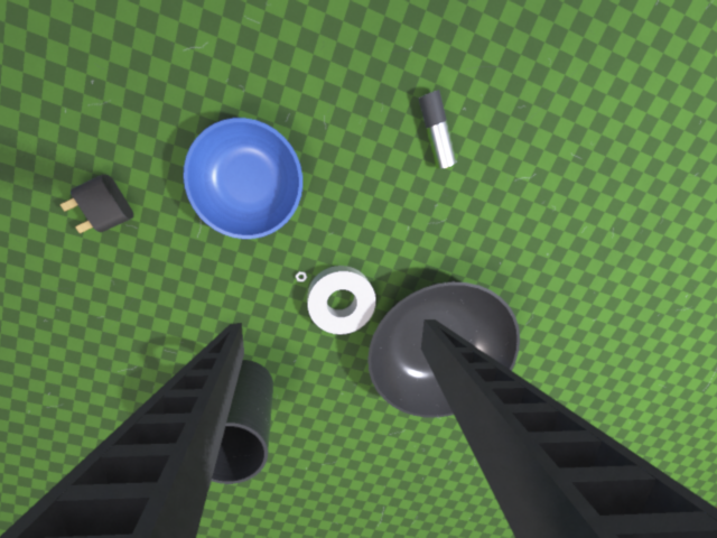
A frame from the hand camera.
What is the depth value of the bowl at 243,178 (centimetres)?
31.1 centimetres or so.

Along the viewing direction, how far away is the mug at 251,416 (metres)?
0.302 metres, roughly.

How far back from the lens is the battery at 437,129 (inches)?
12.5 inches, roughly.

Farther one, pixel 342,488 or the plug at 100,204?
Pixel 342,488 is further away.

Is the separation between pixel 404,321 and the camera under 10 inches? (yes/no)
no

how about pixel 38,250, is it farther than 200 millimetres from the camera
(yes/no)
yes

